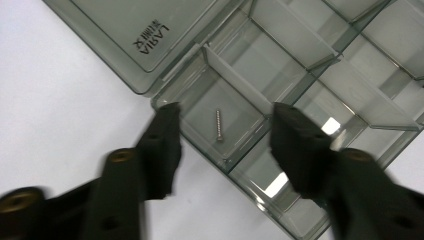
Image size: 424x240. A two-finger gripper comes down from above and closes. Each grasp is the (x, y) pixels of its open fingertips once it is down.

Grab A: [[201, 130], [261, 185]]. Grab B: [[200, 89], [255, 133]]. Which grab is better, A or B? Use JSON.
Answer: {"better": "A", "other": "misses"}

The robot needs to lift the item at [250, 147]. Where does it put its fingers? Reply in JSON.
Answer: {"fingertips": [[223, 142], [249, 170]]}

